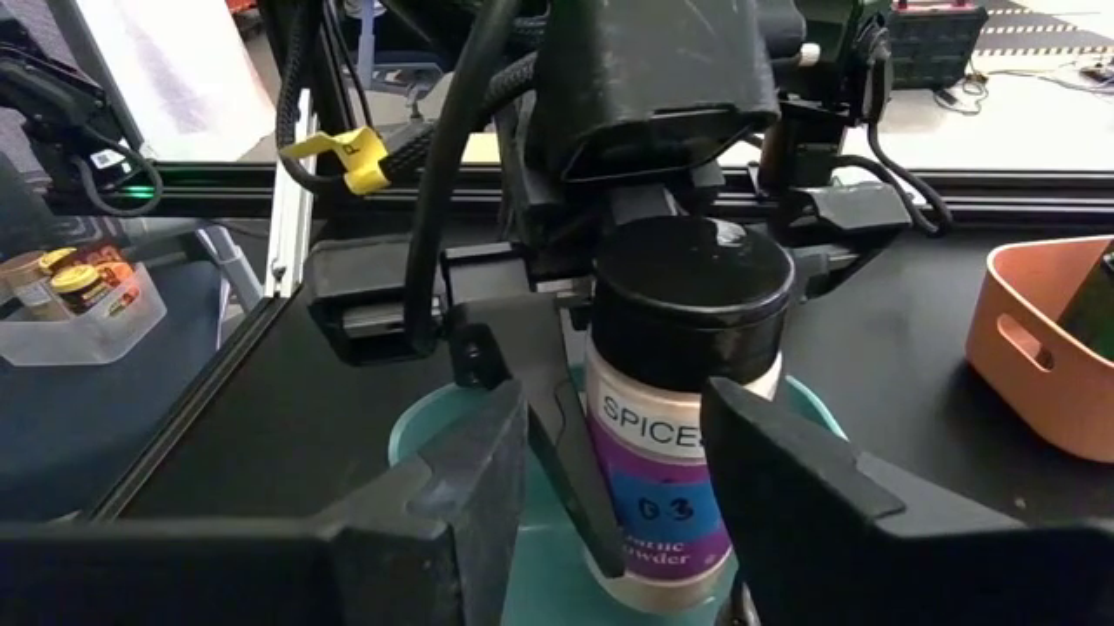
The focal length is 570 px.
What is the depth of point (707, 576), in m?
0.154
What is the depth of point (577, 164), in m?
0.144
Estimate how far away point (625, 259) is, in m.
0.135
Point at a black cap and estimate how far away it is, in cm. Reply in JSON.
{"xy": [693, 275], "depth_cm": 12.7}
